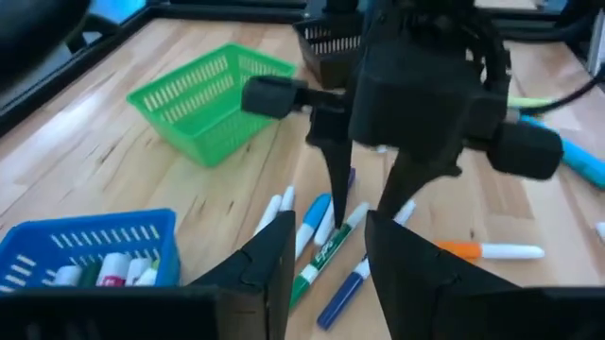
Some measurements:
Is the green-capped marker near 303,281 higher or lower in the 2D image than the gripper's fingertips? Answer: The green-capped marker near 303,281 is lower in the 2D image.
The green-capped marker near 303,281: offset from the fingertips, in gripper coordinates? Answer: The TCP reaches the green-capped marker near 303,281 after a tool-frame translation of 0.4 inches to the left, 3.9 inches down and 3.6 inches forward.
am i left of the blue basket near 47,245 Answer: nope
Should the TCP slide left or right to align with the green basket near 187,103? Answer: Horizontally, the green basket near 187,103 is offset from the gripper to the left.
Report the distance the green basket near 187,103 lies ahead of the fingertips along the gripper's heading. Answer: Along where the gripper points, the separation between its tips and the green basket near 187,103 is 10.9 inches.
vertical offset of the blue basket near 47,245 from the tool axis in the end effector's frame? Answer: The TCP, moving up or down in the gripper frame to center on the blue basket near 47,245, needs to go 2.7 inches down.
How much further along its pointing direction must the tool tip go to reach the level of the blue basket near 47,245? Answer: In the gripper's forward direction, the gap from the tips to the blue basket near 47,245 measures 3.6 inches.
